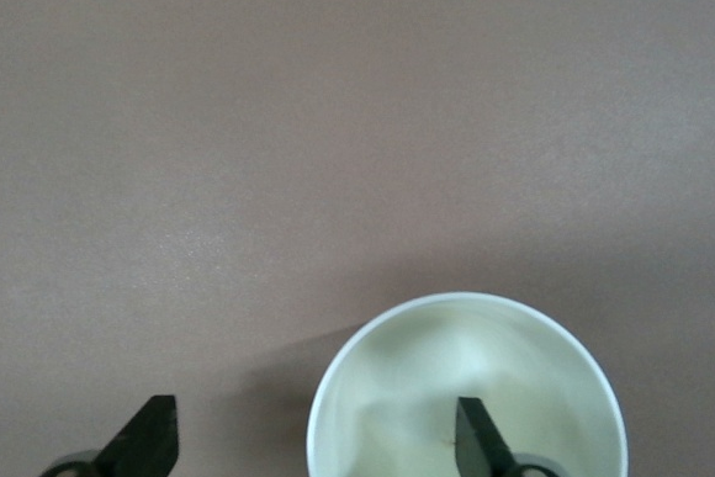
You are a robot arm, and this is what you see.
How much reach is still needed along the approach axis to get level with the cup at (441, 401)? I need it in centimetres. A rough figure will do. 3 cm
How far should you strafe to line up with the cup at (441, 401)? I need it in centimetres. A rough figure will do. right: 5 cm
